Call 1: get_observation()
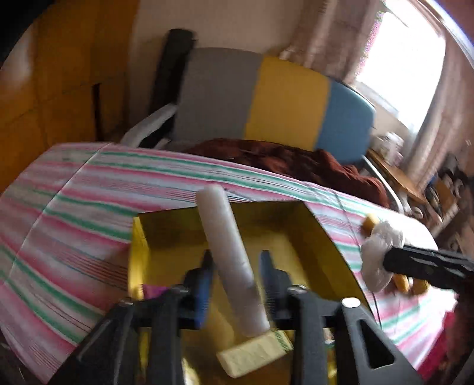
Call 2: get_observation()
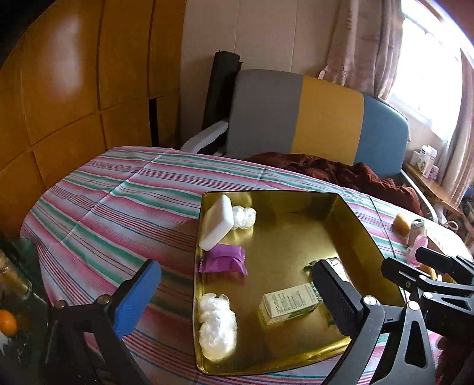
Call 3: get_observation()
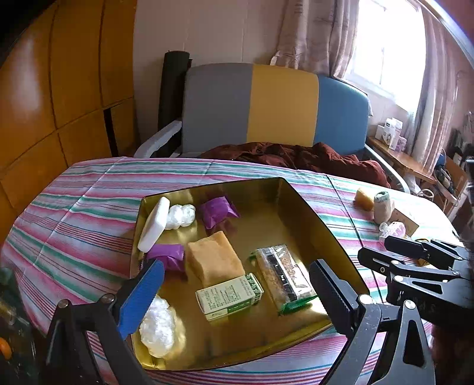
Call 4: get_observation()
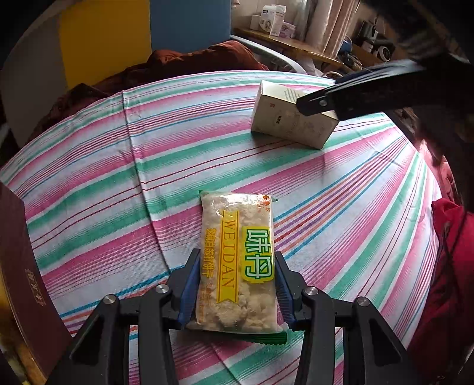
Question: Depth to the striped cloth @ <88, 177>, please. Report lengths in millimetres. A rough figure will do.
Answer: 141 mm

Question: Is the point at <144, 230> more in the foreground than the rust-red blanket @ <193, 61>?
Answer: yes

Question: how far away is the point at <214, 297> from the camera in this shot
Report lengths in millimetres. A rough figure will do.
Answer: 90 mm

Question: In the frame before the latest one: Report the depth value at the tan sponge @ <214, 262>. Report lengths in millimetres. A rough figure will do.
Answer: 223 mm

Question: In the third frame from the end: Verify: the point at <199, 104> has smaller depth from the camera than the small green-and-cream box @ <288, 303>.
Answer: no

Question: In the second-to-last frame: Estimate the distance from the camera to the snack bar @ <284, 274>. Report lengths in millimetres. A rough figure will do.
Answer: 221 mm

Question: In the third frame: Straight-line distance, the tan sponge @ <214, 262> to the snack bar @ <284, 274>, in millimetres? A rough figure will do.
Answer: 93 mm

